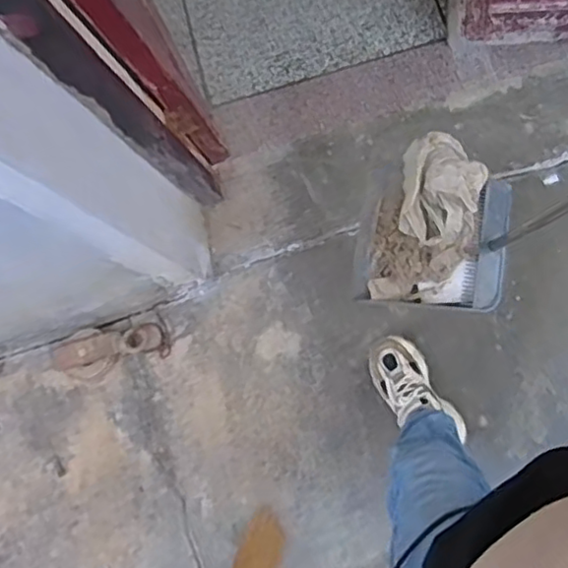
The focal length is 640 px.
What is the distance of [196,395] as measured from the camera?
55.74 inches

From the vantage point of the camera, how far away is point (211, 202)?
1403 mm

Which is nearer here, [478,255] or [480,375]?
[478,255]

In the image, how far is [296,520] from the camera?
1.324m

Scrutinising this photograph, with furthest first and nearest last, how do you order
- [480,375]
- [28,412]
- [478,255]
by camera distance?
[28,412] > [480,375] > [478,255]

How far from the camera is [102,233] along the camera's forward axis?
104.8cm

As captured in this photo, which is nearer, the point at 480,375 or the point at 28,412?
the point at 480,375

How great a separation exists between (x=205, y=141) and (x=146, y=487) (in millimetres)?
686

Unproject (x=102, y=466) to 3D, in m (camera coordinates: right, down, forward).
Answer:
(-0.323, 0.335, 1.437)

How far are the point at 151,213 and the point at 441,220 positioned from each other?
506 mm

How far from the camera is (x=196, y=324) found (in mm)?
1432

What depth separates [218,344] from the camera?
141.6cm

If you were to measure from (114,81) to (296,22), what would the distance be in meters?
0.646

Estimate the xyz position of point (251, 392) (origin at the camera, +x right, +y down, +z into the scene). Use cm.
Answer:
(-4.6, 20.4, 138.5)

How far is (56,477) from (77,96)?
80.7cm

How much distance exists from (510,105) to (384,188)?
1.604ft

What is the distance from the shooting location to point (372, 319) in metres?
1.323

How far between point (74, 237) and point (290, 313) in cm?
48.5

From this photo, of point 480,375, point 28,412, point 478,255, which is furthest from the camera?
point 28,412

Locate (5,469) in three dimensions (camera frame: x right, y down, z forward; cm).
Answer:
(-51.2, 34.0, 149.6)

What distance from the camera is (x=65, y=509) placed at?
144.5cm

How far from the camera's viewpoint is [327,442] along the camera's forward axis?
4.375 feet

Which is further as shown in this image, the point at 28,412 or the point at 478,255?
the point at 28,412
